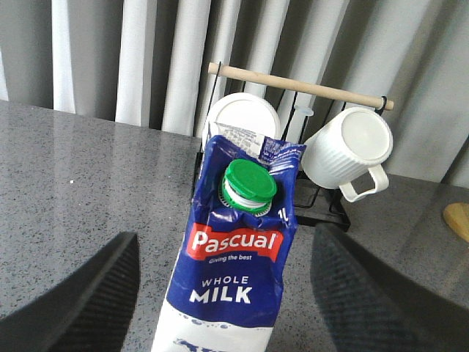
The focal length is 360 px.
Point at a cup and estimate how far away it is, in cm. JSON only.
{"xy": [350, 147], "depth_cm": 41.7}
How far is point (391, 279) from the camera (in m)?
0.080
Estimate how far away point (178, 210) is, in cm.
46.6
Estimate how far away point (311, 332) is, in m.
0.352
